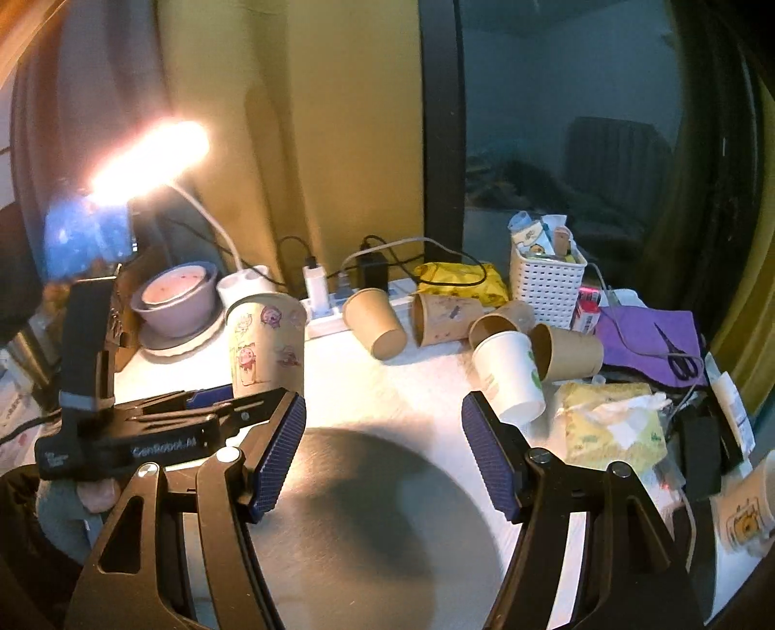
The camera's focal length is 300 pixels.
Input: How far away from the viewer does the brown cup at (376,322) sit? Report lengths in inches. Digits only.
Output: 14.7
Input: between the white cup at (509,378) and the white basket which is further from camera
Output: white basket
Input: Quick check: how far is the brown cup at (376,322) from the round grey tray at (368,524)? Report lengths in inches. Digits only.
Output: 9.2
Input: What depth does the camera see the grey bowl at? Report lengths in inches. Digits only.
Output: 14.2
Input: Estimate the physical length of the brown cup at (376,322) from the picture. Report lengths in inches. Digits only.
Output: 4.0
